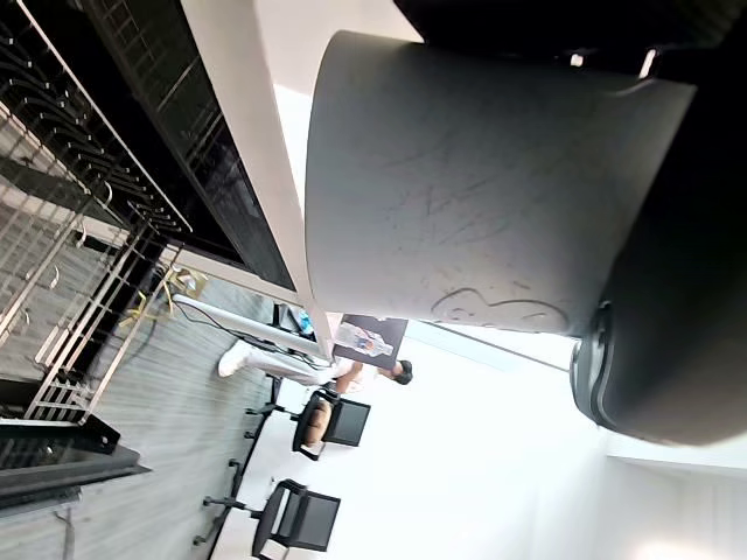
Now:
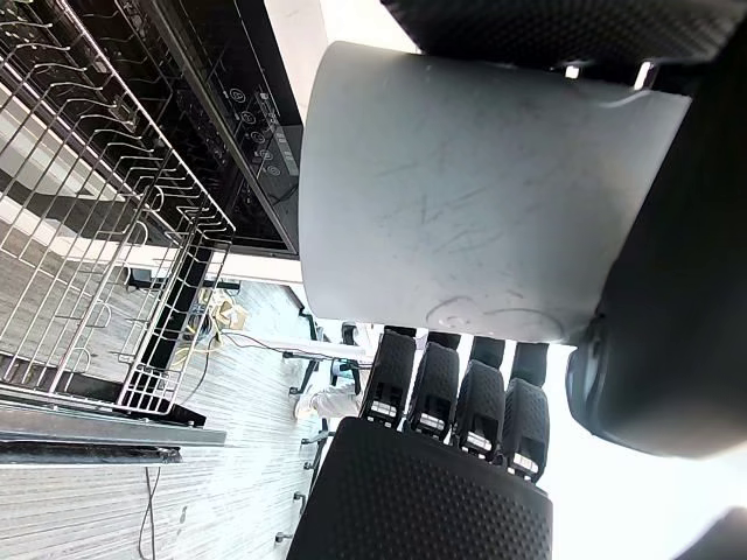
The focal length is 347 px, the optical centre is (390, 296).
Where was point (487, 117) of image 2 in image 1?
moved
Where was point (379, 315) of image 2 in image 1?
moved
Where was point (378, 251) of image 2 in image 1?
moved
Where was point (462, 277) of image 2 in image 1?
moved
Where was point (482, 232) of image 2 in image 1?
moved
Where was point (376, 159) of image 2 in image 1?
moved
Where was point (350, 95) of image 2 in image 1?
moved
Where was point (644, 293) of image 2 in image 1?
on the gripper
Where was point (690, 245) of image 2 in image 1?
on the gripper
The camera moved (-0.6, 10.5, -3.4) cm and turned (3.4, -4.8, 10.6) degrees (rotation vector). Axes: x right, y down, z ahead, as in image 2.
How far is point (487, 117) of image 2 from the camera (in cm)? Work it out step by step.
Match in image 1: it moved, so can't triangulate
Depth by eye ≈ 5.4 cm
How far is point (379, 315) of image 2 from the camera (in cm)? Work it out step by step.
Match in image 1: it moved, so can't triangulate
Depth by eye ≈ 7.3 cm
